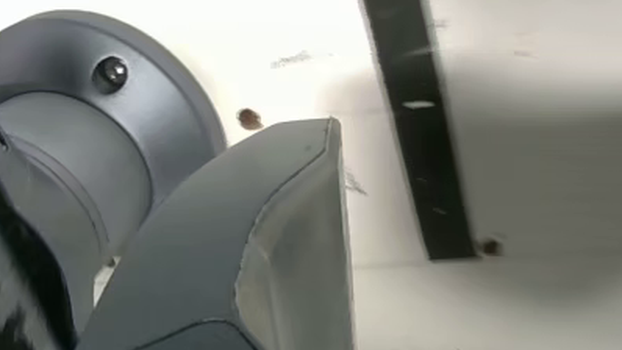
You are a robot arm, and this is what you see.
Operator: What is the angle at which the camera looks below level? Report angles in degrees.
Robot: 55
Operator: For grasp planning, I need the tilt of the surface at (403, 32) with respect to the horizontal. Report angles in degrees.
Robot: 1
